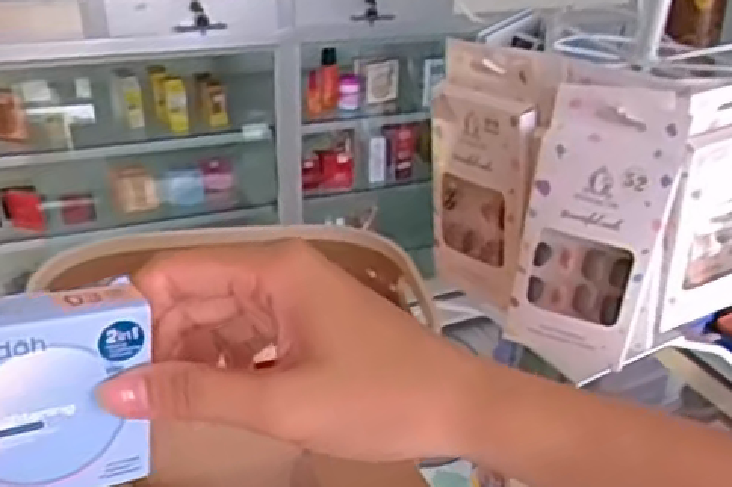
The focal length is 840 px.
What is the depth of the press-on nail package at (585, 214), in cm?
44.5
